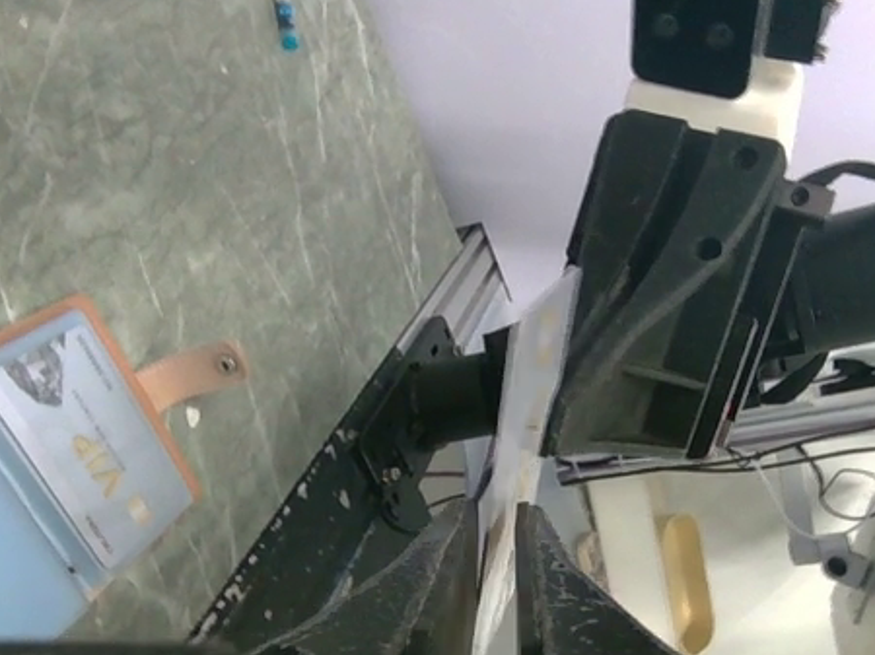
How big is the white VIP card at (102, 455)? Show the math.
True size: about 8.9 cm
Opposite edges: (29, 350), (158, 535)
Size in the image = sqrt((158 - 29)^2 + (535 - 350)^2) = 226 px
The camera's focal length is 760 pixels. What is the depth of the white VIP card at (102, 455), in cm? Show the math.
Depth = focal length * true size / size in the image = 760 * 8.9 / 226 = 29.9 cm
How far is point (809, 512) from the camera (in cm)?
88.4
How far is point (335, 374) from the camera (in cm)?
49.7
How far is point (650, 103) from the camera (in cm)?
25.2
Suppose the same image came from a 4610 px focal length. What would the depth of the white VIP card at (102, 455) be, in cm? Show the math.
Depth = focal length * true size / size in the image = 4610 * 8.9 / 226 = 181.5 cm
